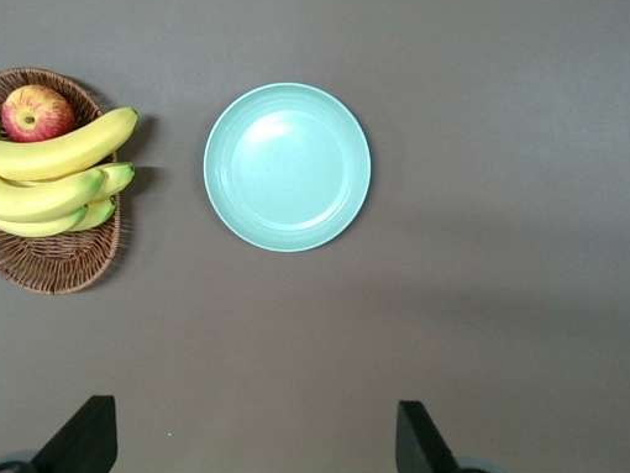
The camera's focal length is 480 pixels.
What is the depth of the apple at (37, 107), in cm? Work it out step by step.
Real size ≈ 6.2 cm
Opposite edges: (37, 85), (37, 141)
Size in the image = 141 - 85 = 56 px
Depth = focal length * real size / size in the image = 480 * 6.2 / 56 = 53.1 cm
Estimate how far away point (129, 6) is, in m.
0.566
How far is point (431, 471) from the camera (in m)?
0.114
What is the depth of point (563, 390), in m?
0.622
